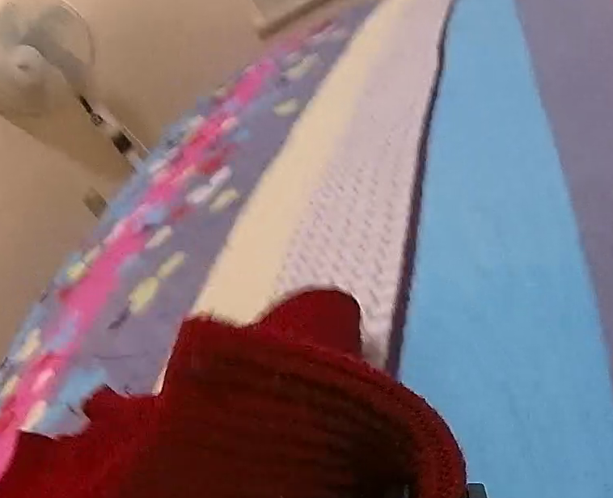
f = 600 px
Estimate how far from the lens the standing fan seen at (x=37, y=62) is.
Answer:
173.1 cm
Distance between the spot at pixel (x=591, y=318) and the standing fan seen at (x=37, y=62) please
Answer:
190.2 cm
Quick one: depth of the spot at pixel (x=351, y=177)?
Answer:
50.7 cm
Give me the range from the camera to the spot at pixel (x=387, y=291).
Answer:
33.9 cm
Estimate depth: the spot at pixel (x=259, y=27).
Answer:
193.1 cm
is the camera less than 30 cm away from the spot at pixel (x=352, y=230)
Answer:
no
